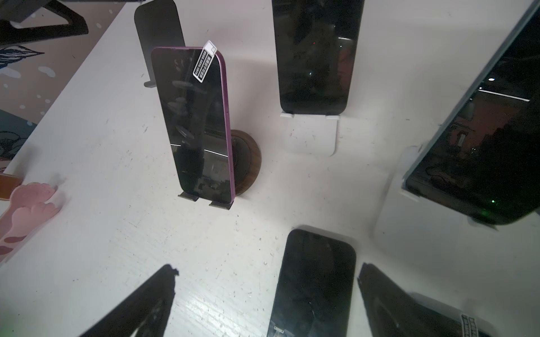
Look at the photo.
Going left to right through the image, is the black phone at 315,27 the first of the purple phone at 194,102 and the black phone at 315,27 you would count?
no
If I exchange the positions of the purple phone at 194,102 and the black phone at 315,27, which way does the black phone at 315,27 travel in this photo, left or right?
left
